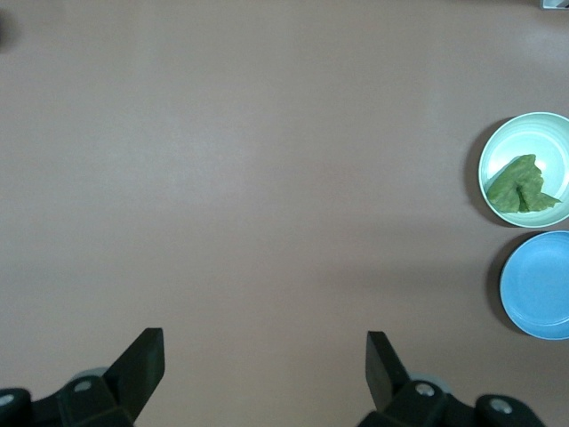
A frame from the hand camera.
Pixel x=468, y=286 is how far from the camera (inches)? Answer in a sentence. The range from the camera to pixel x=468, y=286 is 24.9 in.
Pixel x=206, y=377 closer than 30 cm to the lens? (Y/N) N.
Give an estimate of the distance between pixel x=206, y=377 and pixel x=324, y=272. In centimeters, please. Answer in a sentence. The actual distance between pixel x=206, y=377 and pixel x=324, y=272 is close to 29.9 cm.
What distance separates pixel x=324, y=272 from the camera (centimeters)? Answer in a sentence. From where the picture was taken, pixel x=324, y=272 is about 63.3 cm away.
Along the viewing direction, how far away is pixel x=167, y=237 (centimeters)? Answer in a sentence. The estimated depth of pixel x=167, y=237 from the camera is 63.0 cm.
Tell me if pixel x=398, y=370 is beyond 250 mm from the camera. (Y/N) N.
